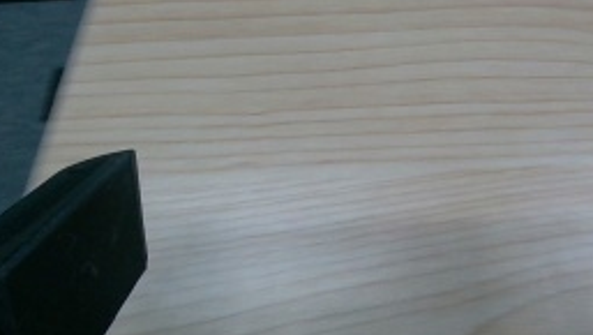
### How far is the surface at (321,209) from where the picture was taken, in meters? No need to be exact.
0.13

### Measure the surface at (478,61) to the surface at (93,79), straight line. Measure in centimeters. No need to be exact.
13

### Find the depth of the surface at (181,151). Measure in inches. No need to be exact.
6

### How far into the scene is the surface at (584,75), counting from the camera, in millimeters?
157

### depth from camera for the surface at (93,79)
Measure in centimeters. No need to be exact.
16

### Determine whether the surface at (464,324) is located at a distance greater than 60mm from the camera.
yes

